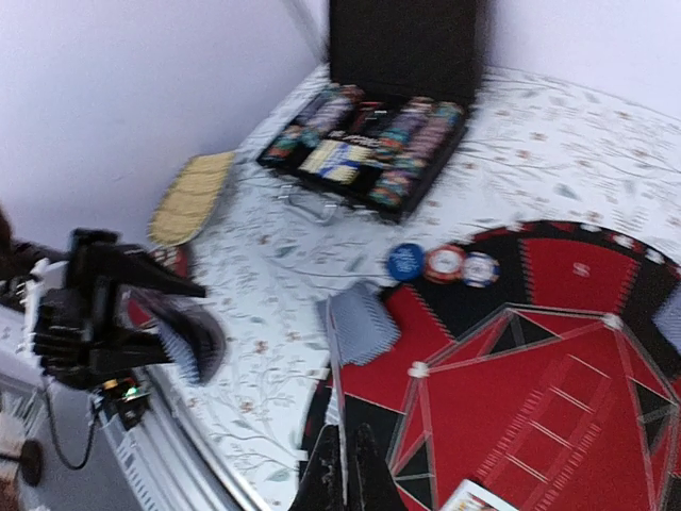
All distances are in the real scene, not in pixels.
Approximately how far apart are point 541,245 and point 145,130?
0.67m

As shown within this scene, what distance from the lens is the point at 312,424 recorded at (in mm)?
358

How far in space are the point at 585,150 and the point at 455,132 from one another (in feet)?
0.58

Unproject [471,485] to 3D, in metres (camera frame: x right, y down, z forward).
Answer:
(0.117, 0.209, 0.266)

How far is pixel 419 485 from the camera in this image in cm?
28.6

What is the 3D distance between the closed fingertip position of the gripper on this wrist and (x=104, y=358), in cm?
19.4

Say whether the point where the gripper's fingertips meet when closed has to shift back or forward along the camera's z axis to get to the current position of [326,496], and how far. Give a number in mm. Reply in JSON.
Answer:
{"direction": "back", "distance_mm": 33}

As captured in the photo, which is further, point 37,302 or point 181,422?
point 181,422

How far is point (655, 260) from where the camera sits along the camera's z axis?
286 millimetres

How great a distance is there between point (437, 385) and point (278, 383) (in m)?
0.18

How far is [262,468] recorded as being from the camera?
1.152ft

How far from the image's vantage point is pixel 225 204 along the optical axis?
60.5 cm

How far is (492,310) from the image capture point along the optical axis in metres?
0.34

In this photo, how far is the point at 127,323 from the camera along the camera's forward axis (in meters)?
0.55

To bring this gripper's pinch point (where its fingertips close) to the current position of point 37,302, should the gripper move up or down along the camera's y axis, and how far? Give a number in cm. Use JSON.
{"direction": "up", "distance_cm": 2.8}

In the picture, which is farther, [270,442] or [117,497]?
[117,497]

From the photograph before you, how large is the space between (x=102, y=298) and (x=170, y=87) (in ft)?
1.75

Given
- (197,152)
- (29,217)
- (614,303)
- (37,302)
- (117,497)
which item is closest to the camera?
(37,302)

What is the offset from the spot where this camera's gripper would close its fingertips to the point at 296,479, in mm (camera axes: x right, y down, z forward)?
(-50, 187, 239)

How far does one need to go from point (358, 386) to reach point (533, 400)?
0.18m

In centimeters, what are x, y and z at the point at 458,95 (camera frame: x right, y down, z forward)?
(16.1, -22.0, 45.6)

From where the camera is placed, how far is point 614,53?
0.35 metres

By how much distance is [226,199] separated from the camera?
61.3cm

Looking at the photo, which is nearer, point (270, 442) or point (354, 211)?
point (270, 442)

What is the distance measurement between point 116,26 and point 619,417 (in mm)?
866

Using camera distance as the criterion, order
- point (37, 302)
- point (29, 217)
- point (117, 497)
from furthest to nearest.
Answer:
point (29, 217), point (117, 497), point (37, 302)

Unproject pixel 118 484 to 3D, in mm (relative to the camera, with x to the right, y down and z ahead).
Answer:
(-343, 355, 404)
